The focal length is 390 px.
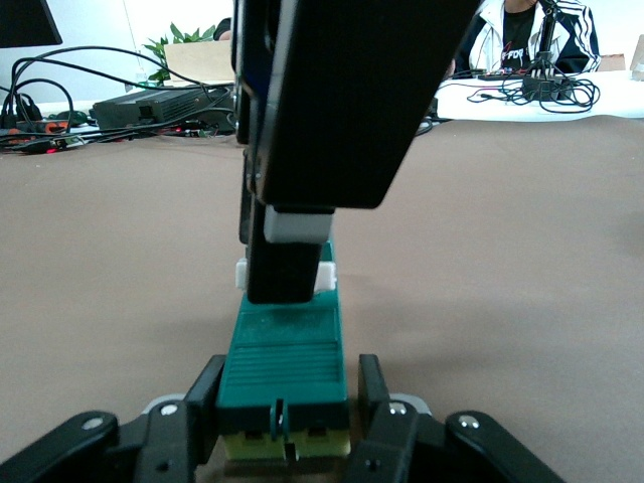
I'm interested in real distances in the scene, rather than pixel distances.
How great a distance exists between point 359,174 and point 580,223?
254mm

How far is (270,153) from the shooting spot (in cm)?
9.4

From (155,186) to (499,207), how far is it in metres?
0.339

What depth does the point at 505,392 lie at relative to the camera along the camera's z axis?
0.157 metres

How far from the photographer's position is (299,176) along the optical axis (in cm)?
9.9

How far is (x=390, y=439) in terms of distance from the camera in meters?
0.098

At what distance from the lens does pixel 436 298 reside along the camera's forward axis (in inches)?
8.51

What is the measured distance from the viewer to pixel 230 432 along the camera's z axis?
0.125m

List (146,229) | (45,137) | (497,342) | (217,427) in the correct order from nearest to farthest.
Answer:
(217,427) < (497,342) < (146,229) < (45,137)

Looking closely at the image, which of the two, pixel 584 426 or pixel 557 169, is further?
pixel 557 169

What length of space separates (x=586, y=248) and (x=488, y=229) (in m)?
0.062

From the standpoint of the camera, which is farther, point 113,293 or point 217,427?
point 113,293

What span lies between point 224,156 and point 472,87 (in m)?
0.761

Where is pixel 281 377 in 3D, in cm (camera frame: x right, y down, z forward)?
(-1.5, 4.4, 13.1)

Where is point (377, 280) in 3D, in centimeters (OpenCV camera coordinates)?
(3.2, 2.1, 23.5)

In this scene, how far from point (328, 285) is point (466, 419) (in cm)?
6.6

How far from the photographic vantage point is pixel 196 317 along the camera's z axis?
0.698 feet

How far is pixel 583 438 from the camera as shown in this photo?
0.453 feet

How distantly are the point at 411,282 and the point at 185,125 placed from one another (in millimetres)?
513

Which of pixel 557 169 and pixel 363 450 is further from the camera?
pixel 557 169

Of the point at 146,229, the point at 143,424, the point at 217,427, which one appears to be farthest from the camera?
the point at 146,229

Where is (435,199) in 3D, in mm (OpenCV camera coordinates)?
(96, -40, 340)

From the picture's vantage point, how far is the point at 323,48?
0.259 feet
